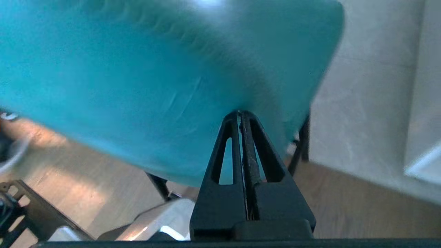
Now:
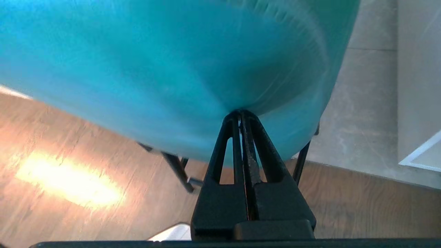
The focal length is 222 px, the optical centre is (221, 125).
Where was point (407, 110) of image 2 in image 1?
[418, 120]
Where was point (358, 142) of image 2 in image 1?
[365, 150]
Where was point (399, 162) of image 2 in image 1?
[405, 173]
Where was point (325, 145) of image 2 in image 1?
[332, 149]
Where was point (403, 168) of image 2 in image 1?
[408, 178]
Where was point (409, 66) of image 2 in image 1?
[425, 79]
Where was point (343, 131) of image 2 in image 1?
[352, 138]
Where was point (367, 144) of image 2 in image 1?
[374, 153]
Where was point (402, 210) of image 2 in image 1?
[403, 220]
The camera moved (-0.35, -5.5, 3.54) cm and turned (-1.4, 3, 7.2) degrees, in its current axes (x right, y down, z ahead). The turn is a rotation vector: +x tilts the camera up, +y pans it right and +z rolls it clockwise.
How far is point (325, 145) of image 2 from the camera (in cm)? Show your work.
Match in image 1: (332, 149)
Lens distortion: small
With the camera's turn undone = (332, 149) rotated by (1.4, -3, -7.2) degrees = (319, 130)
Parallax in y = 130 − 145 = -15 px
Pixels from centre = 130 − 125 = 5 px
Depth = (focal length × move down − pixels from centre × move ahead) ÷ parallax = (222 × (-5.5) − 5 × 3.54) ÷ (-15) = (-1221 − 17.7) ÷ (-15) = -1238.7 ÷ (-15) = 82.6 cm
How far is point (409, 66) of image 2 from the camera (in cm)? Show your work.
Match in image 1: (425, 79)
Lens distortion: small
With the camera's turn undone = (425, 79) rotated by (1.4, -3, -7.2) degrees = (399, 52)
Parallax in y = 52 − 66 = -14 px
Pixels from centre = 52 − 125 = -73 px
Depth = (focal length × move down − pixels from centre × move ahead) ÷ parallax = (222 × (-5.5) − (-73) × 3.54) ÷ (-14) = (-1221 − (-258.42)) ÷ (-14) = -962.58 ÷ (-14) = 68.8 cm
